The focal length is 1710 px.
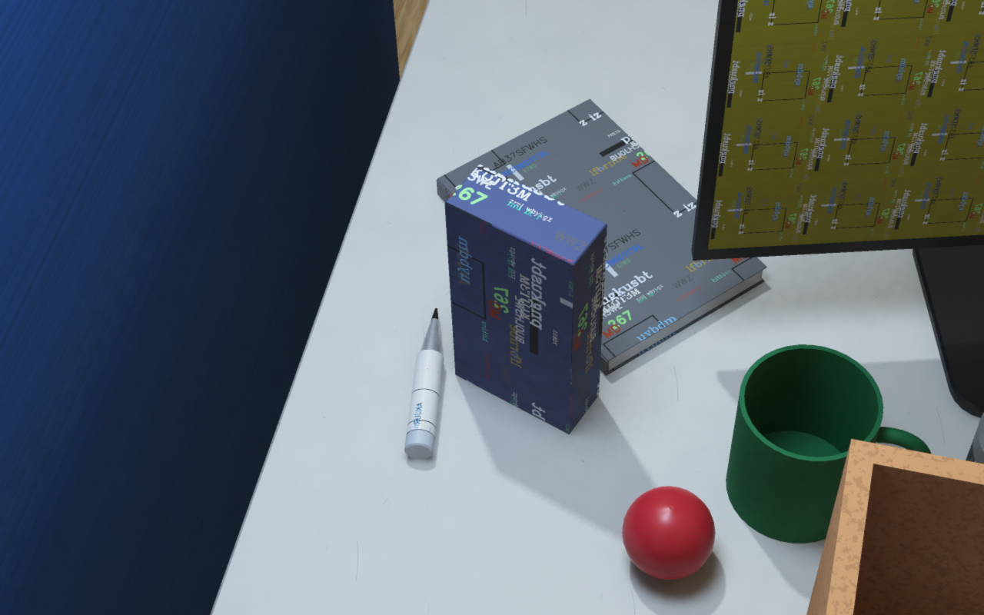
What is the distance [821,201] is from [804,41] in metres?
0.138

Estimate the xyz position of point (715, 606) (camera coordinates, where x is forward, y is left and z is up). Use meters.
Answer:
(1.048, -0.136, -0.183)

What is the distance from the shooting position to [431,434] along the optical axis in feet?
3.653

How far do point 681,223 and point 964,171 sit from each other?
22.8 cm

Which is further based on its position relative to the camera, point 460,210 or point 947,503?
point 460,210

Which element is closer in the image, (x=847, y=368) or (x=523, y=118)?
(x=847, y=368)

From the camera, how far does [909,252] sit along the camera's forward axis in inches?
48.03

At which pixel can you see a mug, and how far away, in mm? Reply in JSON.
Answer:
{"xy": [803, 421], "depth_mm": 1112}

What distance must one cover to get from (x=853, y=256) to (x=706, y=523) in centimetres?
28.1

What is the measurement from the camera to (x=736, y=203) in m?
1.067

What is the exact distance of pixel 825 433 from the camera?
111.2cm

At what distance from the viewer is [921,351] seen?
45.88 inches

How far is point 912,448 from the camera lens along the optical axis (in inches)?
40.40

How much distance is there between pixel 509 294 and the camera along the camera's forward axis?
41.42 inches

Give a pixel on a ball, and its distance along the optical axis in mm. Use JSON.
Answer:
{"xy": [668, 533], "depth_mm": 1020}

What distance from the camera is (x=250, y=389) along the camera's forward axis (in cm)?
147.8

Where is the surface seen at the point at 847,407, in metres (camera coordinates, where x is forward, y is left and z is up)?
(1.076, -0.223, -0.062)

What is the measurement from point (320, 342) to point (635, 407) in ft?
0.725

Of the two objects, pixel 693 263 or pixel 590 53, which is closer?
pixel 693 263
